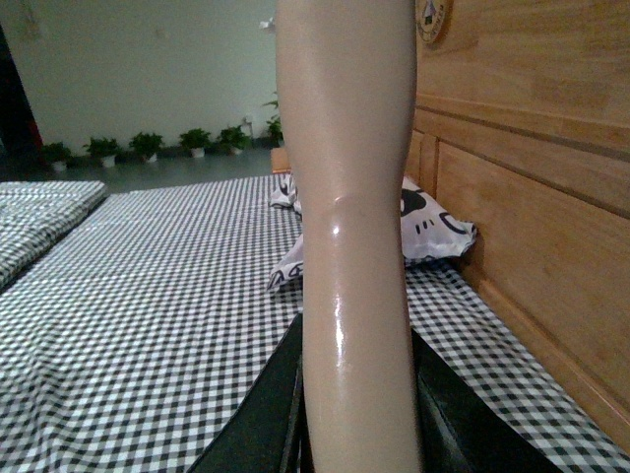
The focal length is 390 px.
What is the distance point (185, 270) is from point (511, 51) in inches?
30.18

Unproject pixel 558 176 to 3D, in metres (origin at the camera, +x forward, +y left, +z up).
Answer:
(0.503, -0.315, 0.083)

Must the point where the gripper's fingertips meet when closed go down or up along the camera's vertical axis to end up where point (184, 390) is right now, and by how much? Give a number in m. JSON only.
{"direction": "down", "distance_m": 0.194}

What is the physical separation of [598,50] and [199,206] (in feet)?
3.721

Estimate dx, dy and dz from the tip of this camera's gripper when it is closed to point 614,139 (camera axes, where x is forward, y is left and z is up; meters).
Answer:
(0.316, -0.314, 0.132)

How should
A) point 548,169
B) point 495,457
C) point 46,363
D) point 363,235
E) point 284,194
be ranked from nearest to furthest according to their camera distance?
point 495,457 → point 363,235 → point 548,169 → point 46,363 → point 284,194

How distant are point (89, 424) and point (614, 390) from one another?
66.0cm

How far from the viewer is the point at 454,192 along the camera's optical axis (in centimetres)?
80.1

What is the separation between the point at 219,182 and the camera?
155.8 cm

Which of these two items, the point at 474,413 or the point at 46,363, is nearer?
the point at 474,413

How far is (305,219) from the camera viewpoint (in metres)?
0.094

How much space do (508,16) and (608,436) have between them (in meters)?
0.581

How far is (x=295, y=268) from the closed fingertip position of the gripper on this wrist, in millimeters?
658

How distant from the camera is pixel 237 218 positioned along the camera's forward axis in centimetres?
119.2

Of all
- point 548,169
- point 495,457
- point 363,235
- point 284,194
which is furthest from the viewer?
point 284,194

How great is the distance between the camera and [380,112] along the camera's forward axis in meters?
0.093

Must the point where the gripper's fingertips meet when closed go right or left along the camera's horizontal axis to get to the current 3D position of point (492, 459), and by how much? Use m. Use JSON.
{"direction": "right", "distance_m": 0.021}

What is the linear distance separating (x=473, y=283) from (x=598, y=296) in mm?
292

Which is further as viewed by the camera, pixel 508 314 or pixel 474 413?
pixel 508 314

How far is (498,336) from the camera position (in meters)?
0.620

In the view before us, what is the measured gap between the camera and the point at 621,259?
0.422 meters

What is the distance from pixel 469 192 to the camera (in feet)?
2.430

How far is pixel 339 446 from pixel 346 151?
6.1 centimetres

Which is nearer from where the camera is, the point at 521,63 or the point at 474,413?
the point at 474,413

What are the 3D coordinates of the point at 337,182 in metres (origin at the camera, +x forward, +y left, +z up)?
(0.089, -0.005, 0.013)

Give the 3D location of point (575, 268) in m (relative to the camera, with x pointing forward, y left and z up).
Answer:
(0.490, -0.328, -0.034)

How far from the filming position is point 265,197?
134.5cm
